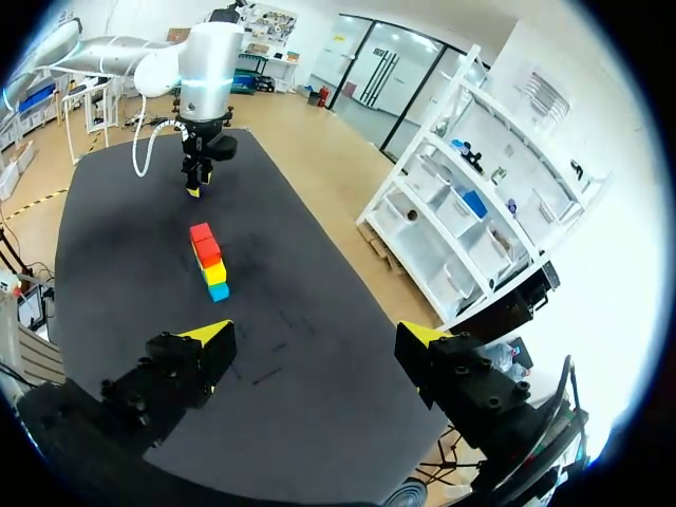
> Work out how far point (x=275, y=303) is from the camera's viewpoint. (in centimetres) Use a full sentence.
Along the camera's viewing axis, point (x=275, y=303) is 40.7 centimetres out.
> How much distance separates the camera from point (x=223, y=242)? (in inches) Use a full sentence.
Looking through the camera, point (x=223, y=242) is about 17.3 inches away.
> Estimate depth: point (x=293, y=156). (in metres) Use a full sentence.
In this image, the depth of point (x=293, y=156) is roughly 2.218 metres.
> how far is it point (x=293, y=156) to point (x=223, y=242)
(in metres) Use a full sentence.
Point (x=293, y=156) and point (x=223, y=242) sit about 2.010 metres from each other.
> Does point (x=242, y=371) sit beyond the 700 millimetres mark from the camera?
no
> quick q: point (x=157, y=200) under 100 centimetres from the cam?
yes
